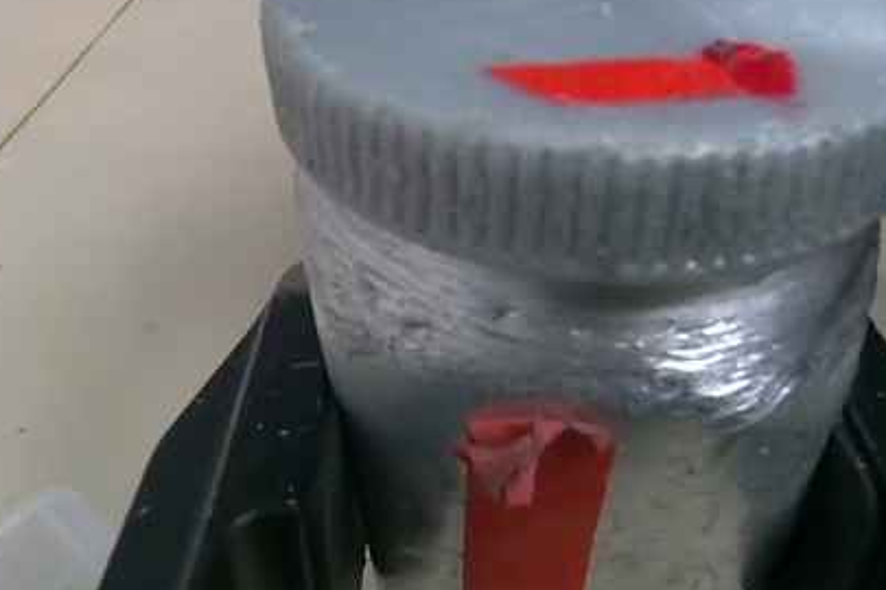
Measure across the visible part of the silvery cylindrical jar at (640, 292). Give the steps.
Actual span ≈ 3.9 cm
Edge pixels: (311, 284), (868, 298)
Span in pixels = √((868 - 311)² + (298 - 284)²) = 557 px
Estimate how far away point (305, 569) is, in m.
0.06
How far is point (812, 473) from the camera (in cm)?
6.7
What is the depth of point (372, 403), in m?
0.06
